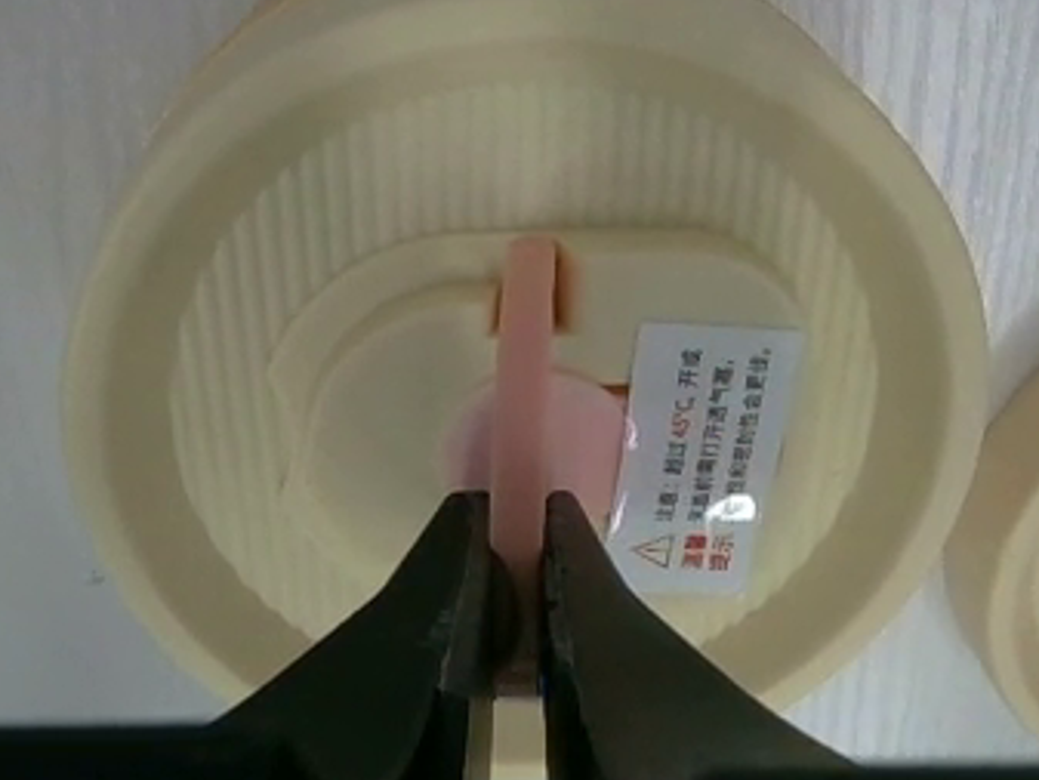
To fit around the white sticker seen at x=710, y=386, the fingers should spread 0.020 meters.
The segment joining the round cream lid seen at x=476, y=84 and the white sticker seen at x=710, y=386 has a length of 0.047 meters.
